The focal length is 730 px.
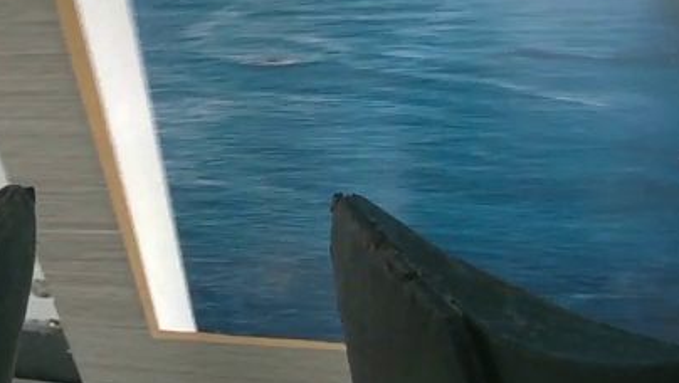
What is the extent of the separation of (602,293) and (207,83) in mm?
156

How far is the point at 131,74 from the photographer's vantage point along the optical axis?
22.2cm

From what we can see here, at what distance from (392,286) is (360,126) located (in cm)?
13.0

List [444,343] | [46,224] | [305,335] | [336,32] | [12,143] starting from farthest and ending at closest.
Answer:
[305,335], [46,224], [12,143], [336,32], [444,343]

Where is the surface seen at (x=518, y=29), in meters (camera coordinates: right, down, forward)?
(0.048, -0.045, 0.208)

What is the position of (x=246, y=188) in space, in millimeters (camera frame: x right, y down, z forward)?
(-33, -1, 254)

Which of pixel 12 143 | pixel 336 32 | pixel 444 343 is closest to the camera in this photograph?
pixel 444 343

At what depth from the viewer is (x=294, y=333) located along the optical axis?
305 millimetres

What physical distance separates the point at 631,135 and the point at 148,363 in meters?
0.22

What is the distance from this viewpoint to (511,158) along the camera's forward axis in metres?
0.24

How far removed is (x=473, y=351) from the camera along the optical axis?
3.21 inches

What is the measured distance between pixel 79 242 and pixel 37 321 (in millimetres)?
98

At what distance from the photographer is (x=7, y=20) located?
21.2cm

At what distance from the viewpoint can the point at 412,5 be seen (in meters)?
0.20

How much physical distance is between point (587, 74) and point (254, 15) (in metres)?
0.10

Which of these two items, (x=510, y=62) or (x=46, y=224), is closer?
(x=510, y=62)

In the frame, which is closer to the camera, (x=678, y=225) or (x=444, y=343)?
(x=444, y=343)

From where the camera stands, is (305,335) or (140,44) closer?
(140,44)

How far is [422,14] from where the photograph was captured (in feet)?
0.67

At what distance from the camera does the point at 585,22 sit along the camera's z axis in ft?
0.68

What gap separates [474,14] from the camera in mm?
205

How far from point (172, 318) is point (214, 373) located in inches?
1.74

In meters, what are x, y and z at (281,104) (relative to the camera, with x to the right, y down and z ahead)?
(-0.019, -0.027, 0.228)
